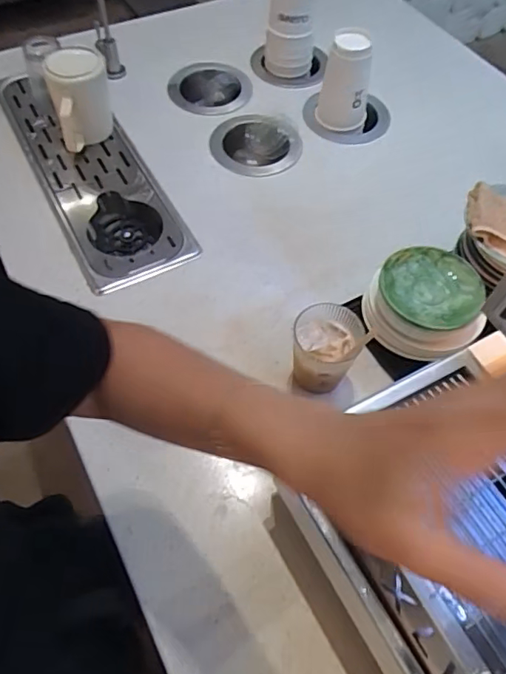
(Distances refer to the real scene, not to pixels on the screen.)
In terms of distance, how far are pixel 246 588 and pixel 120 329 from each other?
12.27 inches

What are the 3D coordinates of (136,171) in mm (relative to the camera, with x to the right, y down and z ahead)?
(-182, -258, 813)

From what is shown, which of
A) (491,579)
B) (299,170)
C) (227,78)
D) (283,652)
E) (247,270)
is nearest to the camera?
(491,579)

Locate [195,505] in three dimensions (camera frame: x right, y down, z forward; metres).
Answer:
(-0.061, 0.180, 0.555)

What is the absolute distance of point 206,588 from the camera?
51.1cm

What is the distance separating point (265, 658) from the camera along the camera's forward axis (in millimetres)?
481

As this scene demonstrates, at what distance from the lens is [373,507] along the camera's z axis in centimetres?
19.3

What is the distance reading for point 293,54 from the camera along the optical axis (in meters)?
0.951

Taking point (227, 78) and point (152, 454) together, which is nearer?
point (152, 454)

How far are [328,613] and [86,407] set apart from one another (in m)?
0.328

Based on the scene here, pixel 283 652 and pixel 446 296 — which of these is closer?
pixel 283 652

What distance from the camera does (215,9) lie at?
106.3 centimetres

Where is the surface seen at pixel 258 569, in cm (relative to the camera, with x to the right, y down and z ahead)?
(0.6, 23.3, 52.3)

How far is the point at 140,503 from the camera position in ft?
1.812

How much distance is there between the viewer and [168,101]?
0.911 metres

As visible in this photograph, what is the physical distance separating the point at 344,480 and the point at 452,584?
0.050 meters

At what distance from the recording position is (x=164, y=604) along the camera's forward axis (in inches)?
19.81

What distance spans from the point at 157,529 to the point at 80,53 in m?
0.684

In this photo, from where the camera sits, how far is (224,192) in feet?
2.702

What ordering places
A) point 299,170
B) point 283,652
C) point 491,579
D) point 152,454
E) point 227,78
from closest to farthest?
point 491,579 → point 283,652 → point 152,454 → point 299,170 → point 227,78

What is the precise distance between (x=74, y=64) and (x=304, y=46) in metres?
0.414

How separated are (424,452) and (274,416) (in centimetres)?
8.4

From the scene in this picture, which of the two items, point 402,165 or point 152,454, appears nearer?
point 152,454
